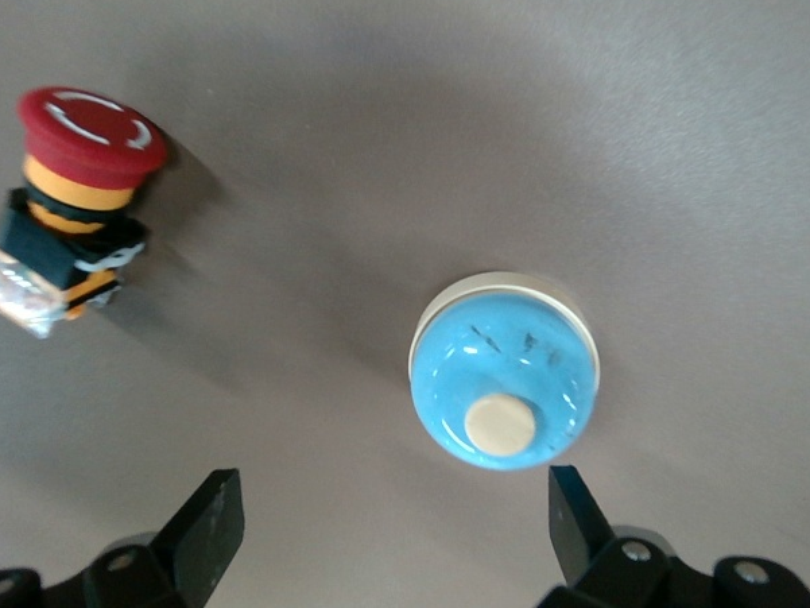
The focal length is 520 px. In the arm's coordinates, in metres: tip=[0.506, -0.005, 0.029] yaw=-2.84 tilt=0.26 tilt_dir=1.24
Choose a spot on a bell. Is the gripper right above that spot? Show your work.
Bell: at (503, 387)
Going straight down, the gripper lands at: (413, 414)
Offset right in the image ≈ 0.033 m
Offset up in the image ≈ 0.035 m
Image right, in the arm's axes = (cos(yaw), sin(yaw)) = (cos(-2.84), sin(-2.84)) = (-0.955, -0.297)
Image up, in the arm's axes = (-sin(yaw), cos(yaw)) = (0.297, -0.955)
Move = offset right × image right + offset up × image up = 0.033 × (-0.955, -0.297) + 0.035 × (0.297, -0.955) = (-0.021, -0.043) m
New position = tip + move = (0.506, -0.005) + (-0.021, -0.043) = (0.485, -0.048) m
Length of the move = √((-0.021)² + (-0.043)²) = 0.048 m
Lined up (within 0.02 m)? 0.048 ≥ 0.02, so no
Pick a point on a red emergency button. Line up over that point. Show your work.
Red emergency button: at (74, 205)
Going straight down, the gripper lands at: (413, 414)
Offset right in the image ≈ -0.098 m
Offset up in the image ≈ 0.083 m
Image right, in the arm's axes = (cos(yaw), sin(yaw)) = (cos(-2.84), sin(-2.84)) = (-0.955, -0.297)
Image up, in the arm's axes = (-sin(yaw), cos(yaw)) = (0.297, -0.955)
Move = offset right × image right + offset up × image up = -0.098 × (-0.955, -0.297) + 0.083 × (0.297, -0.955) = (0.118, -0.050) m
New position = tip + move = (0.506, -0.005) + (0.118, -0.050) = (0.624, -0.055) m
Length of the move = √(0.118² + (-0.050)²) = 0.128 m
Lined up already (within 0.02 m)? 0.128 ≥ 0.02, so no
